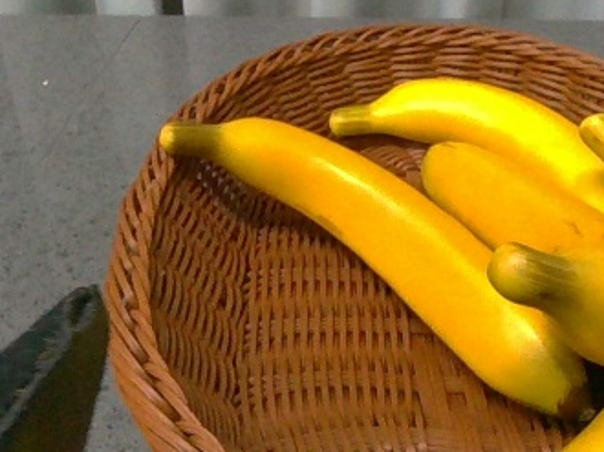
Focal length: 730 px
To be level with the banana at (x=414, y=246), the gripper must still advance 15.4 cm.
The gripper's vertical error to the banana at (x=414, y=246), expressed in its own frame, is 11.3 cm down.
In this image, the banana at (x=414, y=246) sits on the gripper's right.
